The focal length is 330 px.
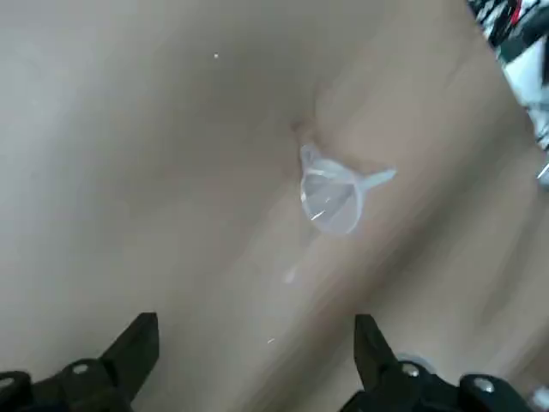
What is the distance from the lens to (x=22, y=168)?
28.7 cm

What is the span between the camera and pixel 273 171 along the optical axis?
1.246ft

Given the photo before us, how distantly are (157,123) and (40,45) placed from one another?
0.103m

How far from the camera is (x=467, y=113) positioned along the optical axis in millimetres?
458

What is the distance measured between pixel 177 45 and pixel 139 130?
8.4 centimetres

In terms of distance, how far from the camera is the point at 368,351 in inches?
4.42

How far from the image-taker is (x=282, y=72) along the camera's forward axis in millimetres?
343

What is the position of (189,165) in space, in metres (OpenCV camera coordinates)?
(-0.089, -0.047, 0.341)

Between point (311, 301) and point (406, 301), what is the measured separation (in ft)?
0.613

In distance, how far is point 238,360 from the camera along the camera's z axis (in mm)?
462

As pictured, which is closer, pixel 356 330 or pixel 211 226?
pixel 356 330

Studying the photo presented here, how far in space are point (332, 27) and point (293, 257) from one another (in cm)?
27.1

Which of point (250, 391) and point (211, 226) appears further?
point (250, 391)

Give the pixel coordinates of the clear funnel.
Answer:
(334,196)

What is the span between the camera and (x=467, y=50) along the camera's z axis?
42.1 cm

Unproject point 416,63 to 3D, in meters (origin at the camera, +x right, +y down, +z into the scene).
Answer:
(0.170, -0.178, 0.400)

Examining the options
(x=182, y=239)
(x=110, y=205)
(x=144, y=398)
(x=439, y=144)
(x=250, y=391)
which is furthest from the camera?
(x=250, y=391)

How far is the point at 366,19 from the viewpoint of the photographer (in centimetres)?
35.8
